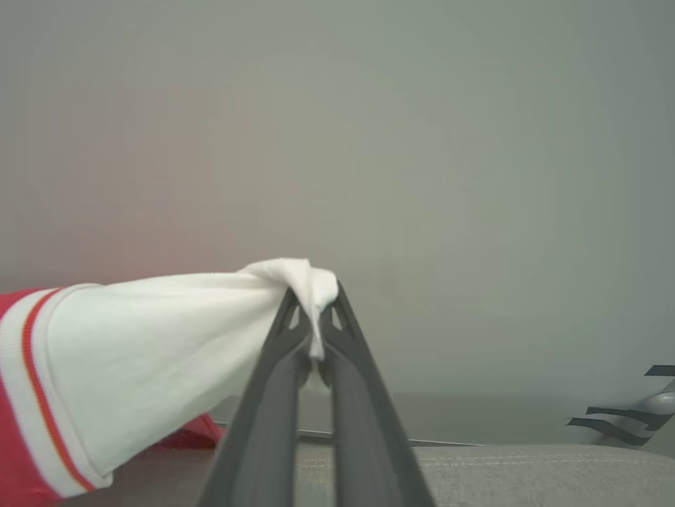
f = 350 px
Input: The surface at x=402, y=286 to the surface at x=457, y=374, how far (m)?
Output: roughly 0.151 metres
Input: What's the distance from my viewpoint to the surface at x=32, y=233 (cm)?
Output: Depth: 29.3 centimetres.
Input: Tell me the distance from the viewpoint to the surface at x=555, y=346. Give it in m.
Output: Somewhere near 0.372 metres.
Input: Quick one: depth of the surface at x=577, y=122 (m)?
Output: That's 0.237 metres.
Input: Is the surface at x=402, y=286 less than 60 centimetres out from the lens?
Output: Yes.
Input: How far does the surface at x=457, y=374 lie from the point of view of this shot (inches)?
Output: The depth is 15.8 inches.
